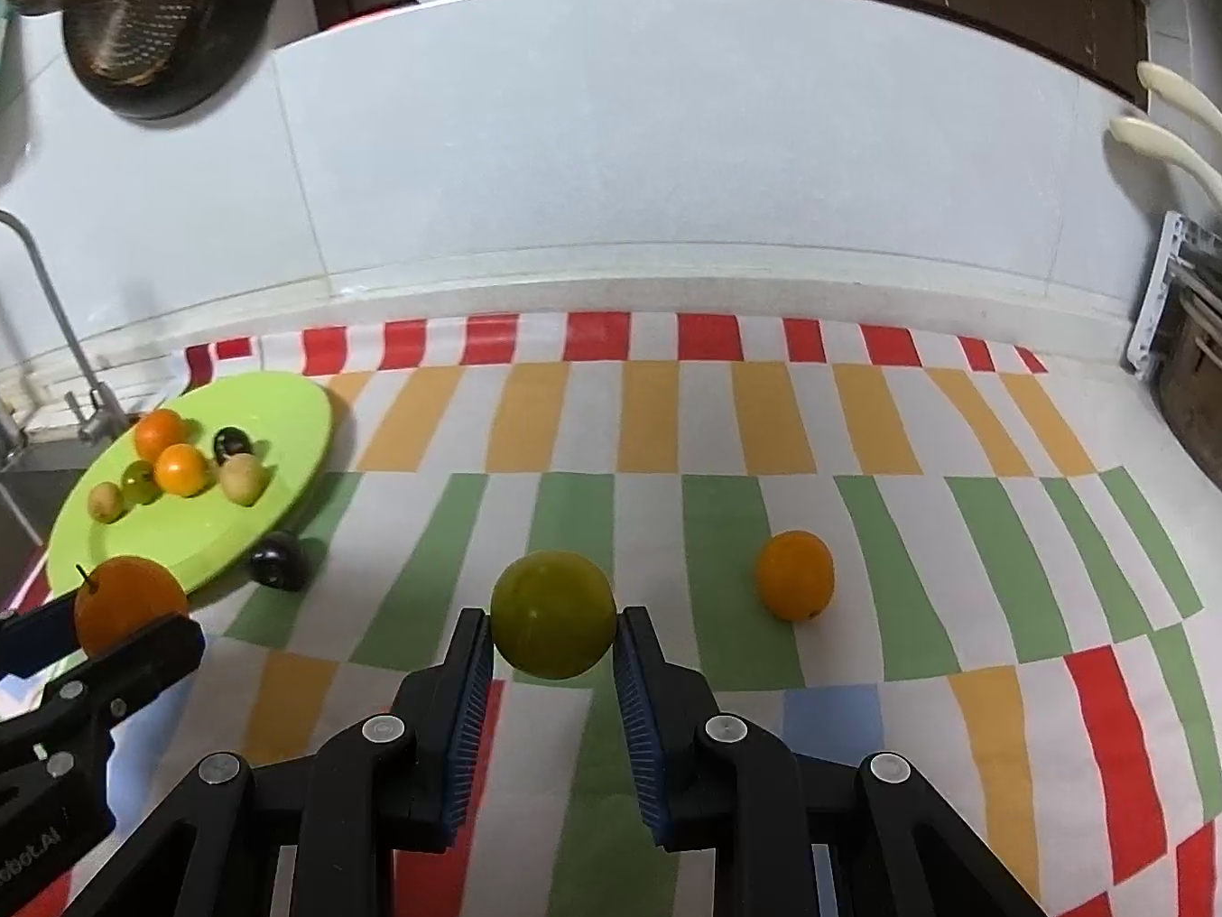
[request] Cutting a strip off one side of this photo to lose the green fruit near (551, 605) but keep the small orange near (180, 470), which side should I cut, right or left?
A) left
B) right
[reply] B
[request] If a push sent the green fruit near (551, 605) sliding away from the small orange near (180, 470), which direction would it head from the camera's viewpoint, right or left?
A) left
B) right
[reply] B
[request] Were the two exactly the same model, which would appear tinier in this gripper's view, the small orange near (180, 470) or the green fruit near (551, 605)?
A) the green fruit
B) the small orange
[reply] B
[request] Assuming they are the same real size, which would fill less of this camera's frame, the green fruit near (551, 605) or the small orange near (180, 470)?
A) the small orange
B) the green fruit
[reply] A
